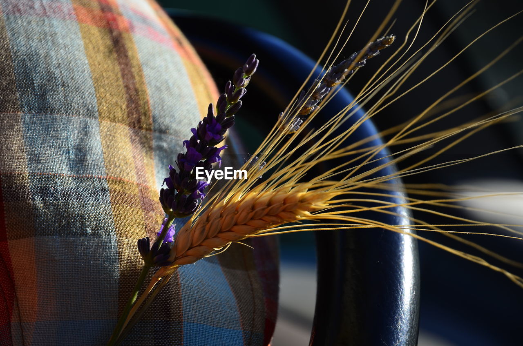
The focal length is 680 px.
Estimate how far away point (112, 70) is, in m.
0.292
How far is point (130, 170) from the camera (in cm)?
27.5
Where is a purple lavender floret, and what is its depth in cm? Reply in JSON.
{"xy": [205, 148], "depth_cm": 20.3}
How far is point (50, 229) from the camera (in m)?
0.247
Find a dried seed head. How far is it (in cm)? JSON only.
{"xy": [244, 219], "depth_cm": 20.3}
